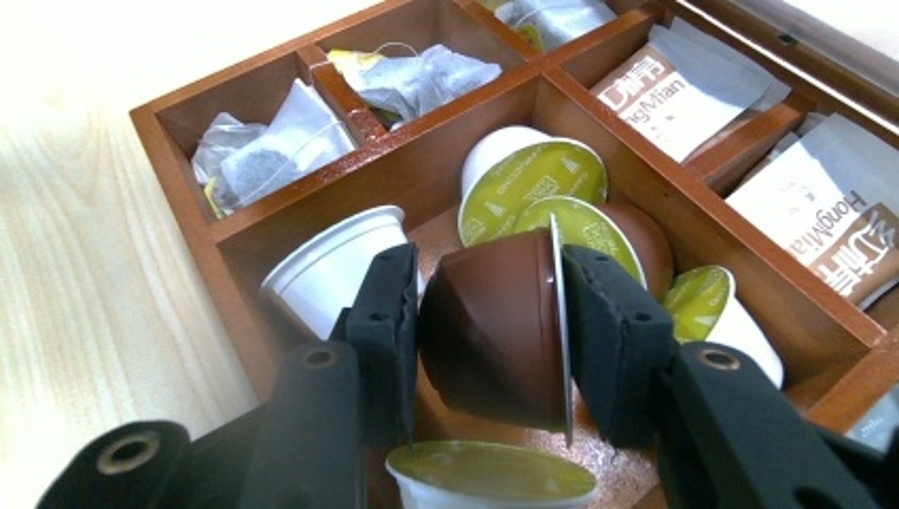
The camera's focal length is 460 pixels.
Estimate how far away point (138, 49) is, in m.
0.249
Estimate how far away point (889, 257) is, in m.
0.135
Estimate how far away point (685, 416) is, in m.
0.063
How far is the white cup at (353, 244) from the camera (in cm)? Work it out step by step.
Physical span ≈ 4.4 cm
Edges: (288, 316), (390, 205)
Span in the image = √((390 − 288)² + (316 − 205)²) = 151 px
Distance from the camera = focal length × physical span ÷ span in the image = 460 × 4.4 ÷ 151 = 13.4 cm
